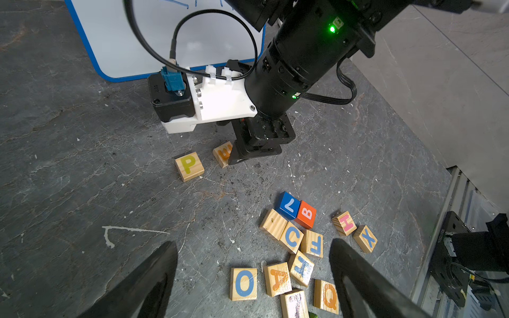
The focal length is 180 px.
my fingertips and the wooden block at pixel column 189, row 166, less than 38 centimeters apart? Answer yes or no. Yes.
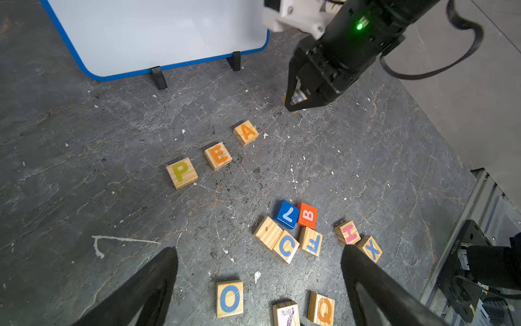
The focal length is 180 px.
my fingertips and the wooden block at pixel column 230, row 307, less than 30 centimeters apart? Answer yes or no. Yes.
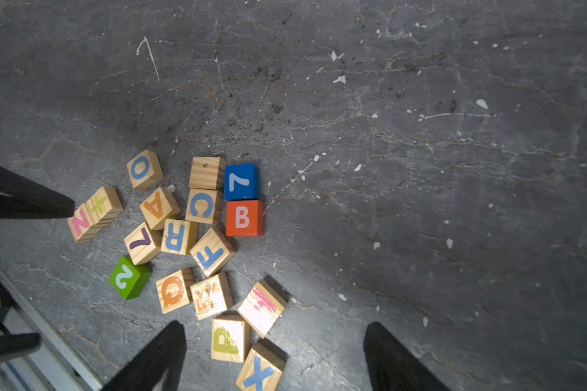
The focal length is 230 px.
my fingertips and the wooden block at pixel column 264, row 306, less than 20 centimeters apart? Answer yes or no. Yes.
